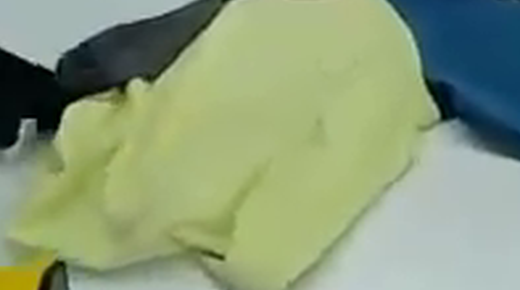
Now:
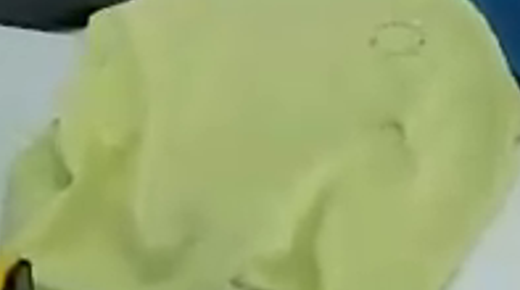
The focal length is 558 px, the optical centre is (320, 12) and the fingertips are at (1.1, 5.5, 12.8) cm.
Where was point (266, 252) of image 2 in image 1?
[204, 218]
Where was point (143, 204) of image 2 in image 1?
[116, 186]
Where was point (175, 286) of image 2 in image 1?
[131, 245]
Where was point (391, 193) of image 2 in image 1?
[304, 173]
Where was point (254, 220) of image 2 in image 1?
[199, 195]
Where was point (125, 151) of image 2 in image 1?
[110, 150]
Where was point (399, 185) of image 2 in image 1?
[312, 167]
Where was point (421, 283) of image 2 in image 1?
[313, 240]
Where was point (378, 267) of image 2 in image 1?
[281, 227]
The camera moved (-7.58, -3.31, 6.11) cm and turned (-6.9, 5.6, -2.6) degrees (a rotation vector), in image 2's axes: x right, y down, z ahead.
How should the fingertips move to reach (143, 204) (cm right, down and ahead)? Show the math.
Same point in image 1: (116, 186)
Lens distortion: large, but it has little effect on this depth
With the camera's turn undone = (116, 186) rotated by (6.9, -5.6, 2.6) degrees = (52, 110)
Parallax in y = 110 - 204 = -94 px
Pixels from centre = 110 - 12 = 98 px
Depth = (focal length * move down - pixels from centre * move ahead) / parallax = (558 * (-3.31) - 98 * 6.11) / (-94) = (-1846.98 - 598.78) / (-94) = -2445.76 / (-94) = 26.0 cm
Right of the camera: about -9.0 cm
Down from the camera: about 9.8 cm
From the fingertips = (right, down, depth) - fingertips = (-9.0, 9.8, 26.0) - (1.1, 5.5, 12.8) = (-10.1, 4.3, 13.2) cm
Between the fingers? no
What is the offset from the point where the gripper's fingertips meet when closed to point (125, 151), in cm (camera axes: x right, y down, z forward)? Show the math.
Same point in image 1: (110, 150)
Lens distortion: too large to triangulate
Depth by eye: about 28.6 cm
Right of the camera: about -10.7 cm
Down from the camera: about 7.7 cm
From the fingertips = (right, down, depth) - fingertips = (-10.7, 7.7, 28.6) - (1.1, 5.5, 12.8) = (-11.8, 2.2, 15.8) cm
Between the fingers? no
